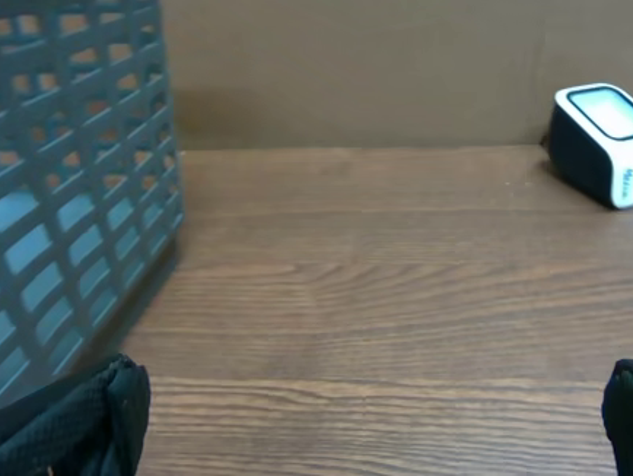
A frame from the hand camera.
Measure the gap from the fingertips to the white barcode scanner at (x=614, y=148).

43.5 cm

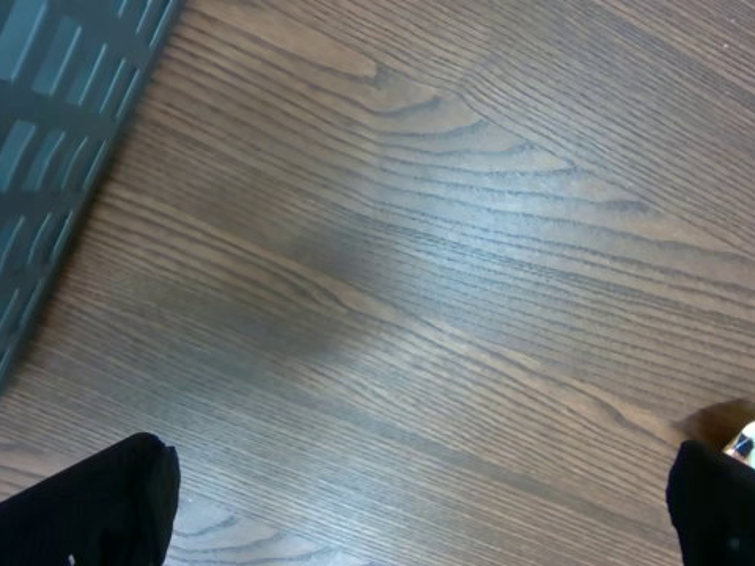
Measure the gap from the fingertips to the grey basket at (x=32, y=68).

16.6 cm

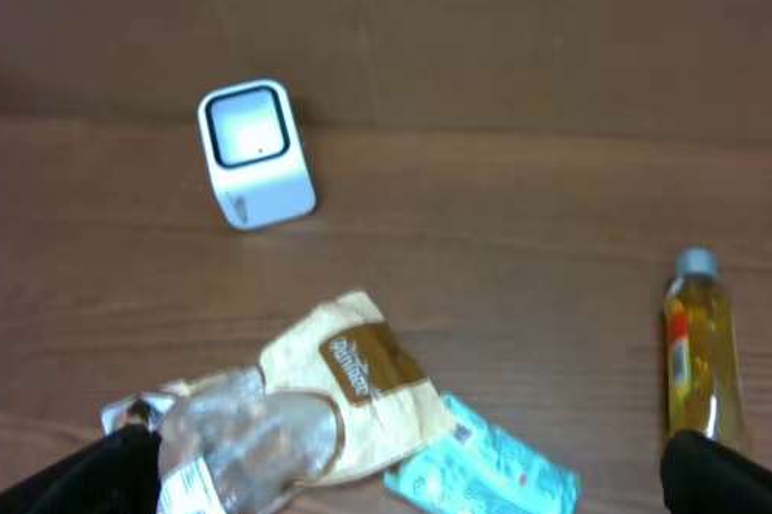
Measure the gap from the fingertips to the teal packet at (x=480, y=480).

26.4 cm

